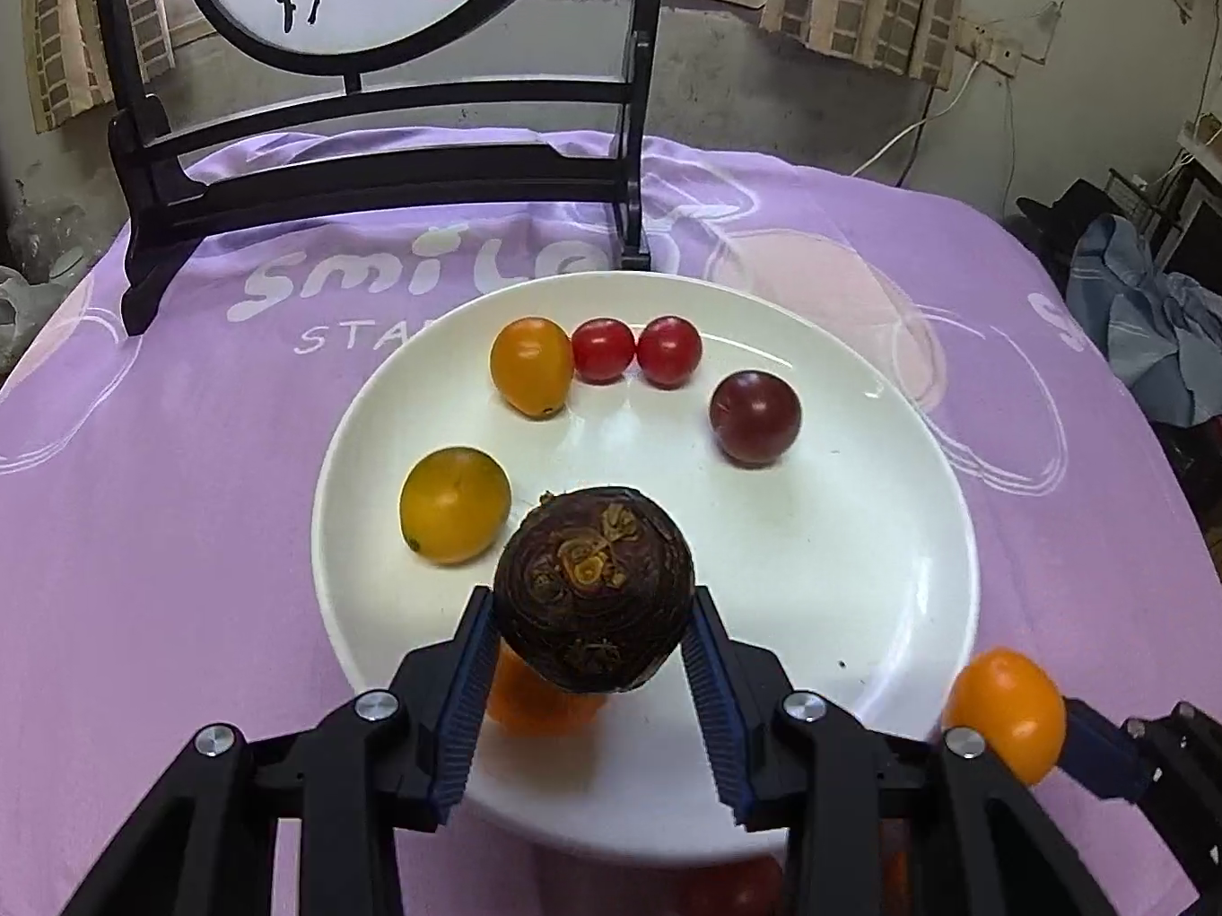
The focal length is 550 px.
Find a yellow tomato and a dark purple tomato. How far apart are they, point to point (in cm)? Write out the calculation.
Yellow tomato: pixel (453, 504), depth ≈ 17.6 cm
Dark purple tomato: pixel (754, 419), depth ≈ 21.5 cm
Gap in the image plane ≈ 11.5 cm
Depth gap = 21.5 - 17.6 = 3.9 cm
Straight-line distance = √(gap in the image plane² + depth gap²) = √(11.5² + 3.9²) = 12.1 cm
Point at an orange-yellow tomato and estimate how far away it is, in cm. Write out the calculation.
Location: (530, 365)
Edge pixels: (532, 317), (532, 420)
Apparent size = 420 - 317 = 103 px
Real size ≈ 4.4 cm
Depth = focal length · real size / apparent size = 550 · 4.4 / 103 = 23.5 cm
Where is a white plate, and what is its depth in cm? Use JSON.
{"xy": [893, 594], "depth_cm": 19.6}
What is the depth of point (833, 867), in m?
0.045
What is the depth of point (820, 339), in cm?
25.5
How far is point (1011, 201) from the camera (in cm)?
87.1
